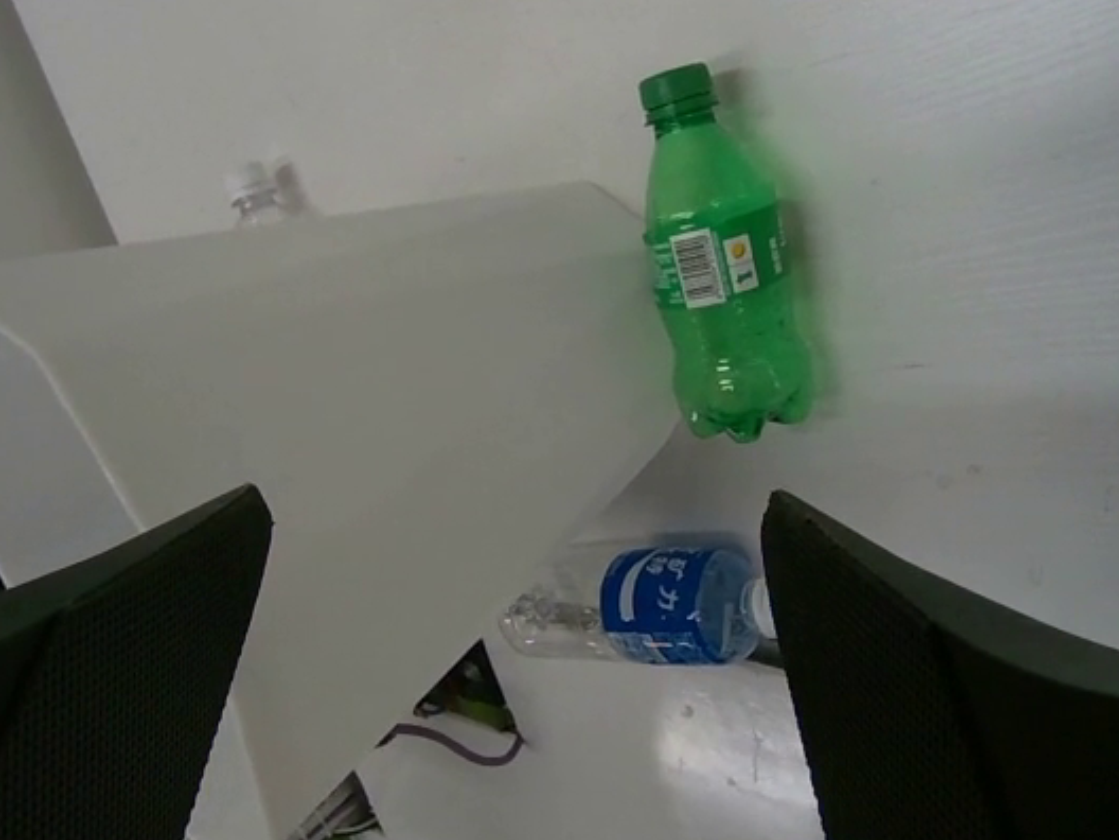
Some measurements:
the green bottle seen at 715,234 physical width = 53 millimeters.
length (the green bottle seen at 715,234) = 162 millimeters.
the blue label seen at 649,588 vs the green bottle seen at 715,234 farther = The blue label.
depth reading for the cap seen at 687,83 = 339 millimeters.
